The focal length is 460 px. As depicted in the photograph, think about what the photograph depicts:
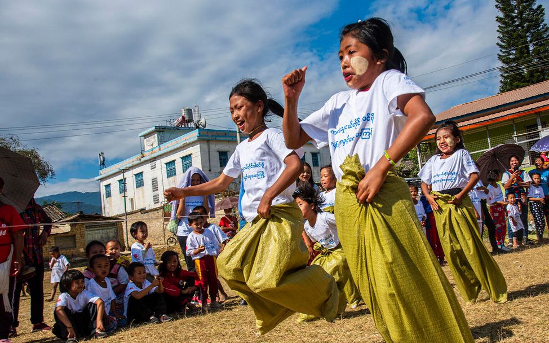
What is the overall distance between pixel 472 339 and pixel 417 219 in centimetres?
59

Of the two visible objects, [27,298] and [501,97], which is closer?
[27,298]

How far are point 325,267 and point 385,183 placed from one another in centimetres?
259

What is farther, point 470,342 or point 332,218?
point 332,218

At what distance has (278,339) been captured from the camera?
3785mm

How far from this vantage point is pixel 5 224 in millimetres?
4953

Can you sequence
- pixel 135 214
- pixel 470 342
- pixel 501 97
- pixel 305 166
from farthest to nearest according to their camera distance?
pixel 135 214
pixel 501 97
pixel 305 166
pixel 470 342

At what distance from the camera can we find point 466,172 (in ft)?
15.6

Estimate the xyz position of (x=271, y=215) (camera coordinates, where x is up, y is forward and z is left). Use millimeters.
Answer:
(-303, 3170, 21)

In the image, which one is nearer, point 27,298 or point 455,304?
point 455,304

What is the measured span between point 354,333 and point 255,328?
3.70ft

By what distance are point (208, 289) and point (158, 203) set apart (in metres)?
35.7

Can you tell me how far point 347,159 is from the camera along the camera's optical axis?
7.60 ft

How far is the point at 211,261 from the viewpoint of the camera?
6699 millimetres

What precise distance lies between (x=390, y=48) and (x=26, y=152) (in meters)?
36.2

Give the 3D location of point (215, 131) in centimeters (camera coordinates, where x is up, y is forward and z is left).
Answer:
(320, 3628, 467)

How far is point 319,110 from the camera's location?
8.73ft

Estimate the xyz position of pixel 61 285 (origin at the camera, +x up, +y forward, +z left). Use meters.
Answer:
(-1.33, 5.34, 2.48)

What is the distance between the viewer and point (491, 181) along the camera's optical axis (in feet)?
34.9

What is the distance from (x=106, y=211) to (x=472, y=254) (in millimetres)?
49298

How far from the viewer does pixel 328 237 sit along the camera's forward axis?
189 inches

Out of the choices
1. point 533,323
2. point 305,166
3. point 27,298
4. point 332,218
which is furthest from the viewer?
point 27,298

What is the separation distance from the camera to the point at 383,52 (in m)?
2.46
